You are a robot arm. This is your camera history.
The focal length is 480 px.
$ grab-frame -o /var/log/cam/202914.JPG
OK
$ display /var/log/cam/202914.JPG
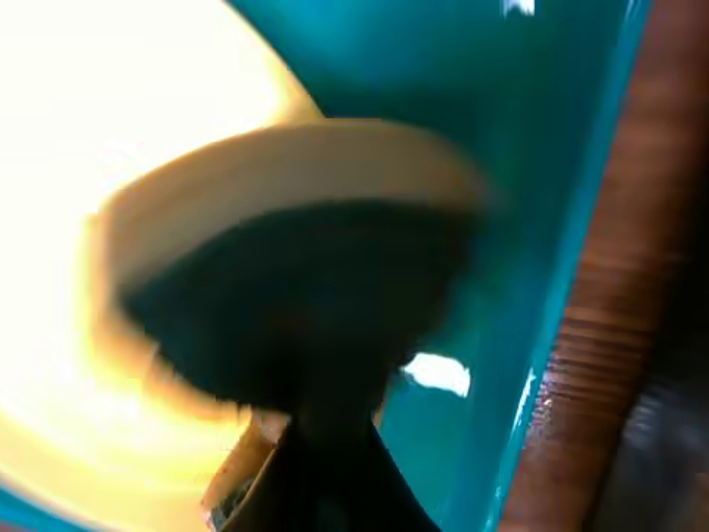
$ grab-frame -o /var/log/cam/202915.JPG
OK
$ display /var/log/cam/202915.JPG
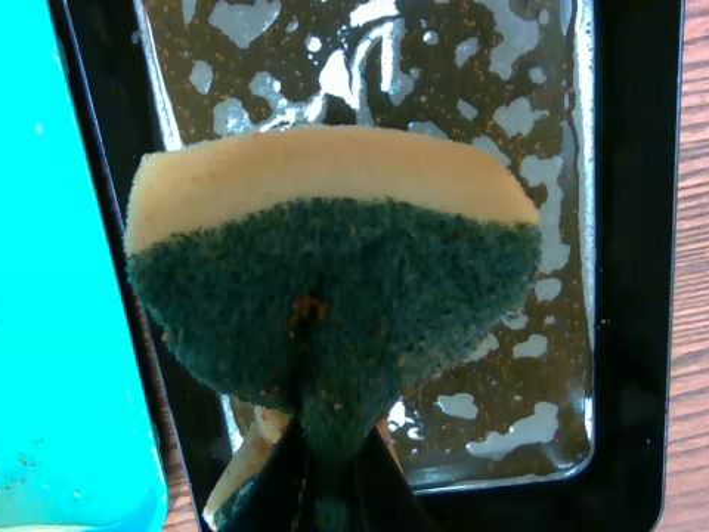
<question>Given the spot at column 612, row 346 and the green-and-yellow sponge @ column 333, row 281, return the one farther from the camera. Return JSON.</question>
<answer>{"answer": "spot at column 612, row 346"}</answer>
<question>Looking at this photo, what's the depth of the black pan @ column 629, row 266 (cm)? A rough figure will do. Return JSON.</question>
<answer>{"answer_cm": 20}</answer>
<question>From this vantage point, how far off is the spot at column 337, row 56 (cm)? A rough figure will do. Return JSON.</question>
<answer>{"answer_cm": 18}</answer>
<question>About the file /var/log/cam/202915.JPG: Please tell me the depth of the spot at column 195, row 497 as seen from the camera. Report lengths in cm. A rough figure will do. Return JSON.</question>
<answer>{"answer_cm": 21}</answer>
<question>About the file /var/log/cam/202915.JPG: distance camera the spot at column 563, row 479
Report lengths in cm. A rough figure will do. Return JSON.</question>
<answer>{"answer_cm": 24}</answer>
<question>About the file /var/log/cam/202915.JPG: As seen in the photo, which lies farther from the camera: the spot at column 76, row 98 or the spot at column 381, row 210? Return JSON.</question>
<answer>{"answer": "spot at column 76, row 98"}</answer>
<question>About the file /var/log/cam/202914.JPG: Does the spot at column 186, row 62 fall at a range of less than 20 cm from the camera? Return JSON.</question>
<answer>{"answer": true}</answer>
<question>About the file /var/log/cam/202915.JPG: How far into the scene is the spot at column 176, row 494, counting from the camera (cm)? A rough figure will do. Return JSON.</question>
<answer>{"answer_cm": 23}</answer>
